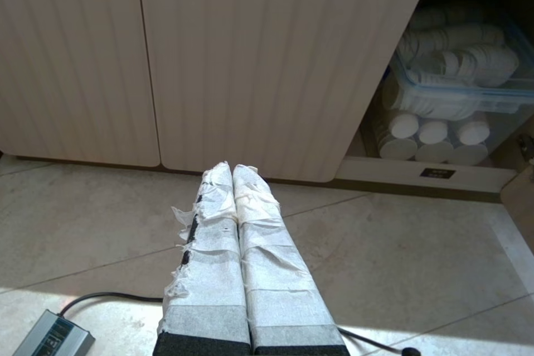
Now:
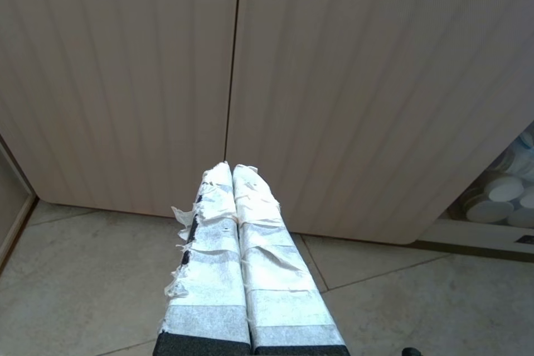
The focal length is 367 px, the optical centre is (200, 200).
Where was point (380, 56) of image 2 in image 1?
out of view
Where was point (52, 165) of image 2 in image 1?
[5, 114]
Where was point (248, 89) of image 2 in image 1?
[158, 28]
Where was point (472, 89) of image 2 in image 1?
[337, 19]
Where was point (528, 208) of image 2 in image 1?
[427, 144]
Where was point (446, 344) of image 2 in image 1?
[358, 264]
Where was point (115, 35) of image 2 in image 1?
out of view
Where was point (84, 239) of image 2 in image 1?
[41, 187]
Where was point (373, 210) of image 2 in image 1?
[290, 147]
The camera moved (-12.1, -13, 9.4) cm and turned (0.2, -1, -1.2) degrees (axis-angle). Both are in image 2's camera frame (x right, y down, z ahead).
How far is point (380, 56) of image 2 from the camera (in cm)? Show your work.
Same point in image 1: out of view, so can't triangulate
Depth ~ 44.7 cm
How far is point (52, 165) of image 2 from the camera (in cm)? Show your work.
Same point in image 1: (5, 114)
Lens distortion: small
With the camera's turn undone = (5, 114) rotated by (-0.2, 1, 1.2) degrees = (15, 112)
Disparity in y = 112 - 165 = -53 px
Pixels from centre = 112 - 200 = -88 px
Depth = (focal length * move down - pixels from centre * move ahead) / disparity = (367 * (-13) - (-88) * 9.4) / (-53) = (-4771 - (-827.2)) / (-53) = -3943.8 / (-53) = 74.4 cm
